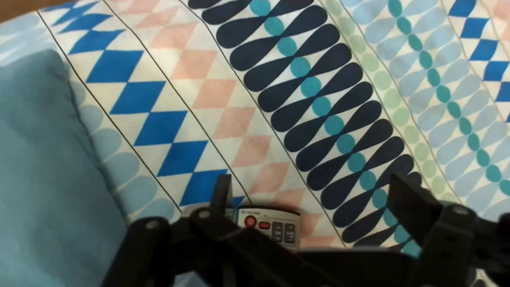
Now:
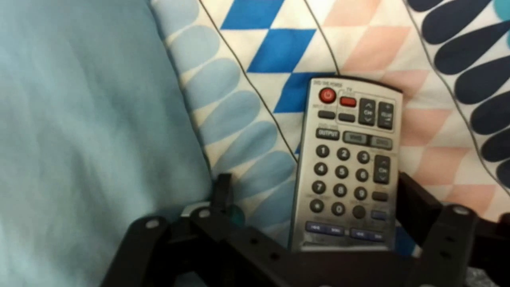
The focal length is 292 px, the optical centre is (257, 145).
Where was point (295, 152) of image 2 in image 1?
hidden
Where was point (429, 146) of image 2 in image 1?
[309, 238]
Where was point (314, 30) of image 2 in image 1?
[226, 170]
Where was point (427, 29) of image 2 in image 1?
[299, 161]
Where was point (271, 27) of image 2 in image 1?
[196, 171]
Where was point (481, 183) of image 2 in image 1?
hidden
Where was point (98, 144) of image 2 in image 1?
out of view
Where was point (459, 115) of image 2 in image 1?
[325, 215]
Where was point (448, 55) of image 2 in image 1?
[314, 177]
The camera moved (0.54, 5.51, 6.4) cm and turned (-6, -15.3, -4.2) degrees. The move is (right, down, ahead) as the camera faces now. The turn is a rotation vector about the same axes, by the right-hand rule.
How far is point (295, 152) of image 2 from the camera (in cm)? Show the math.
Match in image 1: hidden, so can't triangulate
Depth ≈ 15.4 cm
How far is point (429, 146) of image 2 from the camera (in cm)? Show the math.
Match in image 1: (309, 238)
Lens distortion: small
With the camera's turn undone = (309, 238) rotated by (6, 15.3, 4.2) degrees = (386, 218)
Disparity in y = 218 - 146 = 72 px
Pixels from centre = 218 - 145 = 73 px
Depth = (focal length × move down - pixels from centre × move ahead) / disparity = (292 × 5.51 - 73 × 6.4) / 72 = (1608.92 - 467.2) / 72 = 1141.72 / 72 = 15.9 cm
